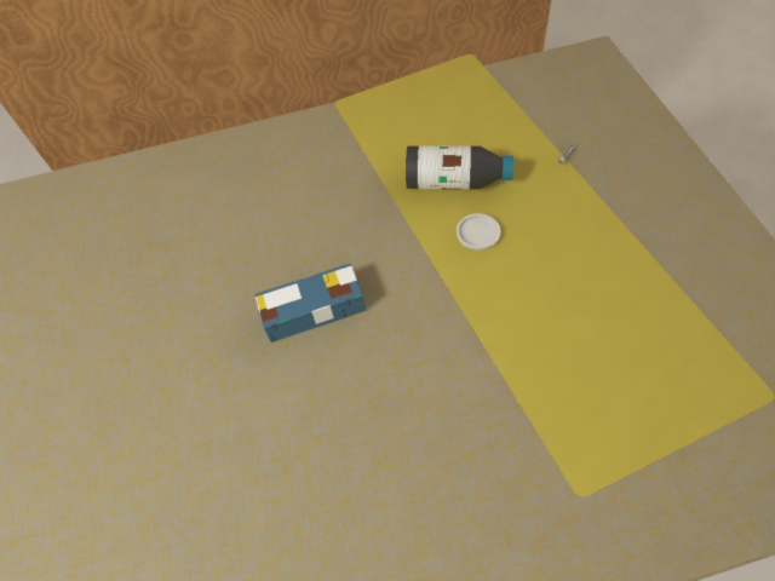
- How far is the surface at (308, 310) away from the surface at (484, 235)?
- 235mm
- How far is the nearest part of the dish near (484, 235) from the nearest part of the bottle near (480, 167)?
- 35mm
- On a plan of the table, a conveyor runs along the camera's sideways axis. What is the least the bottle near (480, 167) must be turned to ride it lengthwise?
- 4°
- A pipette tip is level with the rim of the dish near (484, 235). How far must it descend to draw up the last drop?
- 6mm
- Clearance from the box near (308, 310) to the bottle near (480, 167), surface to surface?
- 139mm
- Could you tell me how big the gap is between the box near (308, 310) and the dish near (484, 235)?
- 135mm
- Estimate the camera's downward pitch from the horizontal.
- 57°
